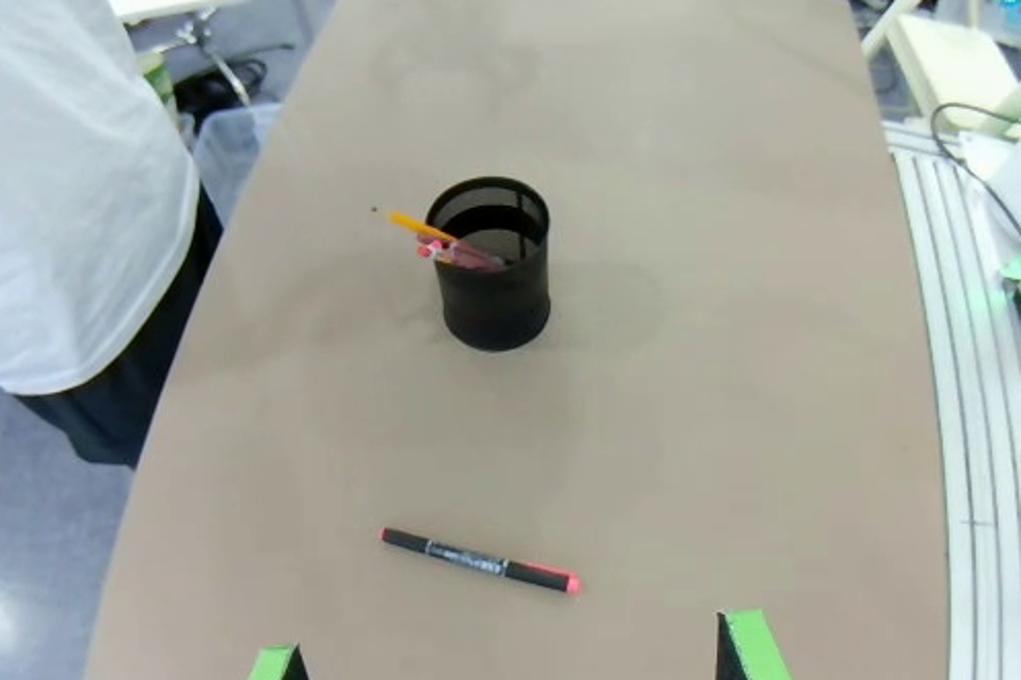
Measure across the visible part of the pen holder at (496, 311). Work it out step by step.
Physical span ~ 12.4 cm
Edges: (480, 180), (511, 348)
Span in the image = sqrt((511 - 480)**2 + (348 - 180)**2) = 171 px
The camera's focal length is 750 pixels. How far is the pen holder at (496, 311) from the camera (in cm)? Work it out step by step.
Distance from the camera = focal length * physical span / span in the image = 750 * 12.4 / 171 = 54.4 cm
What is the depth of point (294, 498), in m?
0.514
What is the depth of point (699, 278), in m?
0.568
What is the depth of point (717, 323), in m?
0.551
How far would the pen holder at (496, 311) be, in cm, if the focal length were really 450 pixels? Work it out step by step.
Distance from the camera = focal length * physical span / span in the image = 450 * 12.4 / 171 = 32.6 cm
